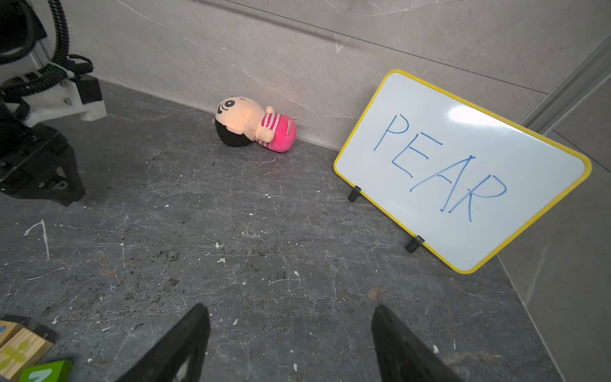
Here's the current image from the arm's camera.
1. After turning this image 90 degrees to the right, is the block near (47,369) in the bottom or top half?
top
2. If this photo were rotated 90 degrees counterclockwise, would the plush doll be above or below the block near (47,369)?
above
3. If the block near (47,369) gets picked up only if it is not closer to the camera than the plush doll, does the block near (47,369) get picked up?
no
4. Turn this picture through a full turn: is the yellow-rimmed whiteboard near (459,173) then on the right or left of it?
right
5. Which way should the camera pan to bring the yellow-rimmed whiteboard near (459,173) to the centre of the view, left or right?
right
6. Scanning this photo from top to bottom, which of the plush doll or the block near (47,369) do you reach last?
the block
